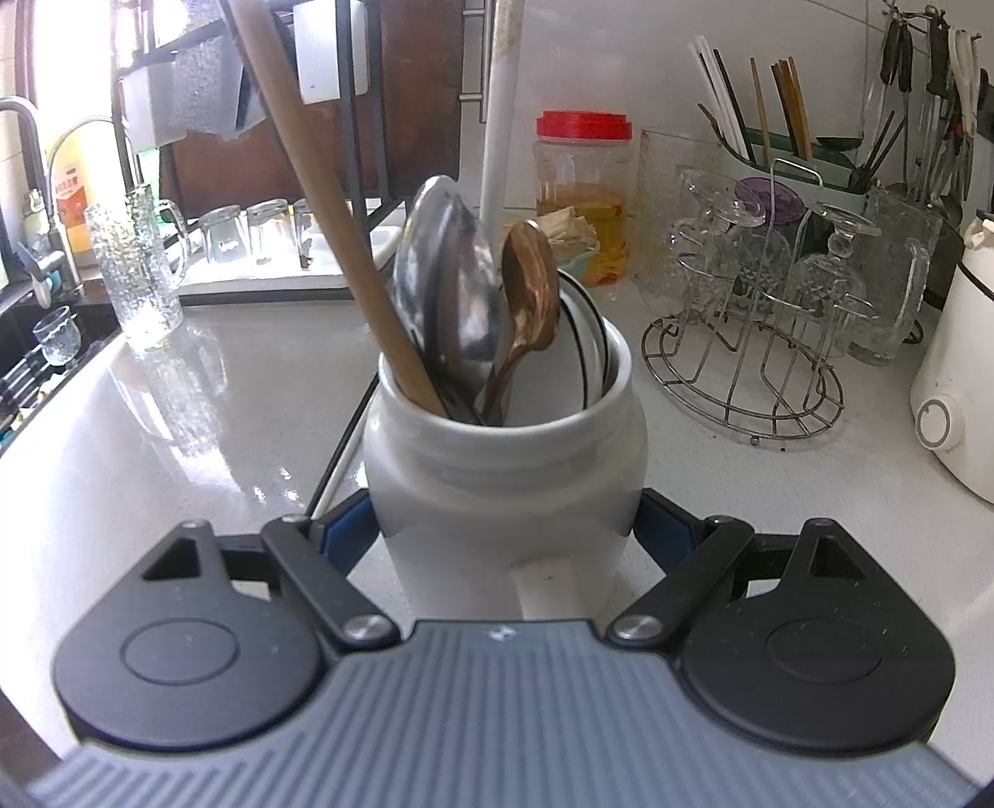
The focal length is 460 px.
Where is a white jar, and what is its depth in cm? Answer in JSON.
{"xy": [512, 523], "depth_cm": 9.0}
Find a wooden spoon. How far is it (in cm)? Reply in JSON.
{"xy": [529, 270], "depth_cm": 9.4}
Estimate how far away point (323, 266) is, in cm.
43.6
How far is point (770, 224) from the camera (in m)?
0.264
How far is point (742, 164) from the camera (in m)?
0.335
